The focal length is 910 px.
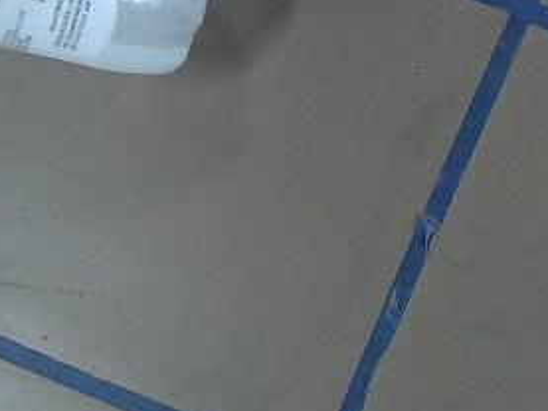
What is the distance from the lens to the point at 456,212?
418 millimetres

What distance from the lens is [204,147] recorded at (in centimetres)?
43.0

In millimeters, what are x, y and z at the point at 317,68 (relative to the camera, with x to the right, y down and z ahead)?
(20, -63, 426)

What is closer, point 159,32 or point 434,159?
point 159,32

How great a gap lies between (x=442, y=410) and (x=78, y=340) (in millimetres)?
174

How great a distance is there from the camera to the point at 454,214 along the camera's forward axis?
418mm

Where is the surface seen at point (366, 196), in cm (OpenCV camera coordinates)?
(4.3, -0.4, 42.2)

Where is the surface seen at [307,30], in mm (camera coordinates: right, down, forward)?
(16, -79, 427)

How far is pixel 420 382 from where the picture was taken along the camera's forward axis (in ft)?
1.368

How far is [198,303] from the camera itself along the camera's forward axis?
0.428 metres

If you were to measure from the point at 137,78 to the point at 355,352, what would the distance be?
162 millimetres

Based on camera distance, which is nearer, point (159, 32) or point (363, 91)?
point (159, 32)

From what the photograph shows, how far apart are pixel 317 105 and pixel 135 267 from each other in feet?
0.371

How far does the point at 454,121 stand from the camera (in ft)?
1.375

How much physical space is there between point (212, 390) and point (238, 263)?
0.061 m

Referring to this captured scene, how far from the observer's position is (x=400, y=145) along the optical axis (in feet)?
1.382

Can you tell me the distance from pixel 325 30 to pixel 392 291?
0.405 feet

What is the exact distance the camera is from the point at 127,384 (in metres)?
0.431

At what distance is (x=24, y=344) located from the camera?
0.436 m

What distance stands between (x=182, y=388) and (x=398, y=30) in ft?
0.634
